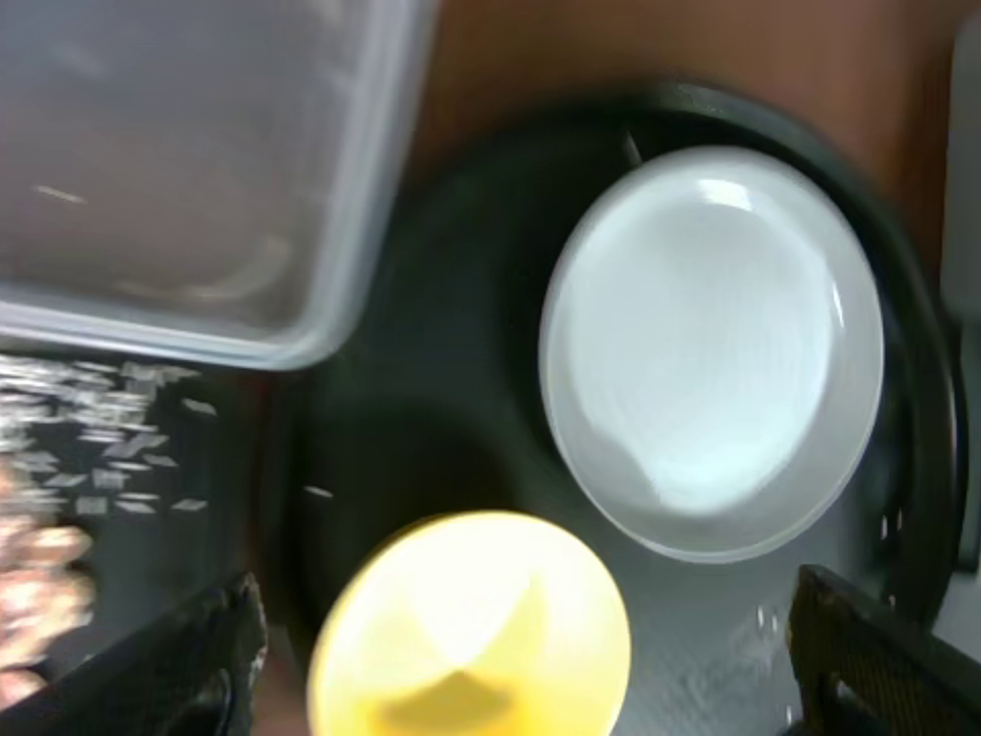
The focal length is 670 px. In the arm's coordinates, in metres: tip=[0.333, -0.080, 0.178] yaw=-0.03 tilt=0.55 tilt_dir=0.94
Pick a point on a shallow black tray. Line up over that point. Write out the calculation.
Shallow black tray: at (422, 440)
Where the gripper would land: (374, 445)
Gap right in the image ≈ 0.020 m
Gap up in the image ≈ 0.002 m
Image right, in the arm's axes = (cos(yaw), sin(yaw)) = (cos(-0.03), sin(-0.03)) = (1.000, -0.030)
Image up, in the arm's axes = (-sin(yaw), cos(yaw)) = (0.030, 1.000)
Move = gap right · image right + gap up · image up = 0.020 · (1.000, -0.030) + 0.002 · (0.030, 1.000) = (0.020, 0.001) m
New position = tip + move = (0.333, -0.080) + (0.020, 0.001) = (0.353, -0.079) m
Length of the move = √(0.020² + 0.001²) = 0.02002 m
Lined up before the move (within 0.02 m)? 0.02002 ≥ 0.02, so no
